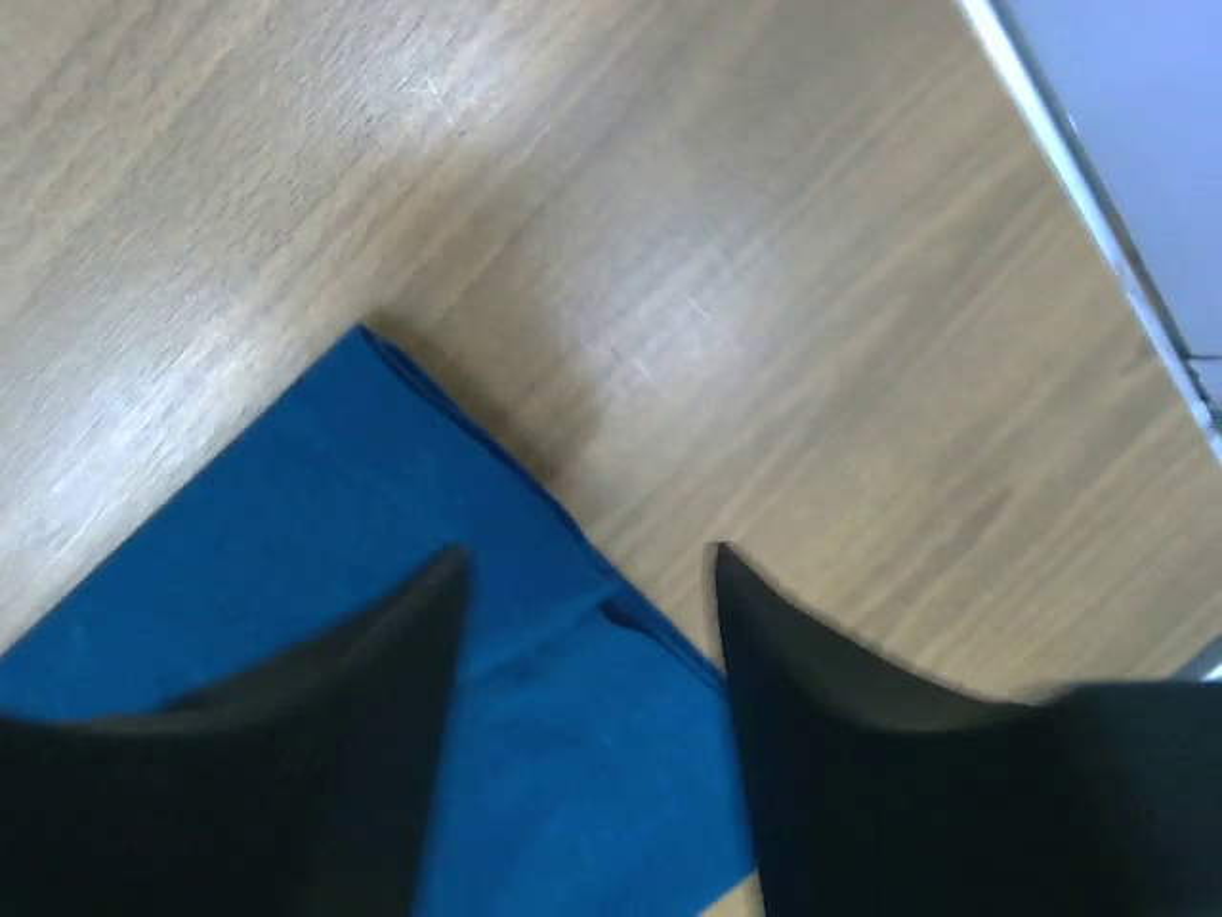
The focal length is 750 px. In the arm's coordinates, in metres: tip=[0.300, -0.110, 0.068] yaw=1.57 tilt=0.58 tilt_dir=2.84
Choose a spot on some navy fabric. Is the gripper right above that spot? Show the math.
Navy fabric: pixel (587, 793)
Spot straight below the gripper: (554, 474)
Gap right in the picture ≈ 0.006 m
Gap up in the picture ≈ -0.105 m
Picture right, in the arm's axes = (cos(yaw), sin(yaw)) = (cos(1.57), sin(1.57)) = (0.001, 1.000)
Picture up, in the arm's axes = (-sin(yaw), cos(yaw)) = (-1.000, 0.001)
Move = gap right × picture right + gap up × picture up = 0.006 × (0.001, 1.000) + (-0.105) × (-1.000, 0.001) = (0.105, 0.006) m
Goal = tip + move = (0.300, -0.110) + (0.105, 0.006) = (0.405, -0.104) m
Distance to move = √(0.105² + 0.006²) = 0.105 m
Lined up (within 0.02 m)? 0.105 ≥ 0.02, so no
